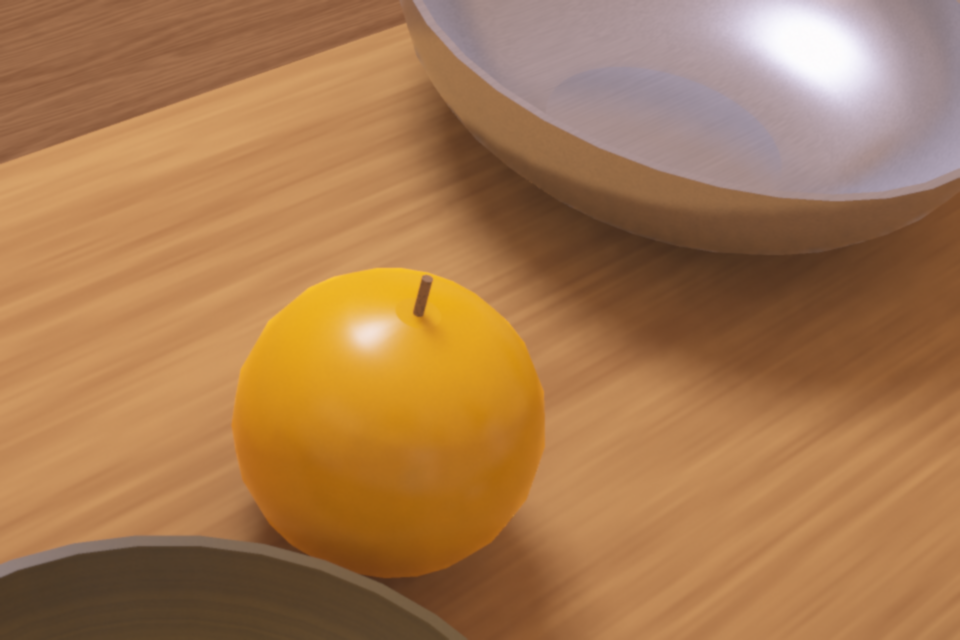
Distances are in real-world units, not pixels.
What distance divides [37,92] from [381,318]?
1.650m

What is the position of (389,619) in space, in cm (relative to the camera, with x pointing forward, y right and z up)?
(40.9, -1.9, -6.3)

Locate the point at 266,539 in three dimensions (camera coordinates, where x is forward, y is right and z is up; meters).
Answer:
(0.459, -0.051, -0.052)

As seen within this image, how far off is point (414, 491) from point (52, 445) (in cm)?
10.2

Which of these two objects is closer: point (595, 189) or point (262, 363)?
point (262, 363)

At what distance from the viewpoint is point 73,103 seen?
1.999 metres

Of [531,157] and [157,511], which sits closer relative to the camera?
[157,511]

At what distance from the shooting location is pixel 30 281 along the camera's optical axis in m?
0.510

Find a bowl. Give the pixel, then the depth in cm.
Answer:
[712,111], 64.3 cm

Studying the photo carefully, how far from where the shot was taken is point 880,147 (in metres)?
0.628

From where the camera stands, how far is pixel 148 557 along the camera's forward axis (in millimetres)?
406

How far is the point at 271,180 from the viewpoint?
0.567m

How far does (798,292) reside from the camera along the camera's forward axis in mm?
582

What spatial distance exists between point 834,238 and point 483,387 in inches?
6.32

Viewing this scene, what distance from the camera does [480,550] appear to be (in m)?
0.472

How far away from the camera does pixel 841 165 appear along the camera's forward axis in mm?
627

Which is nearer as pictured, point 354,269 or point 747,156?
point 354,269

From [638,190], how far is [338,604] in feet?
0.543
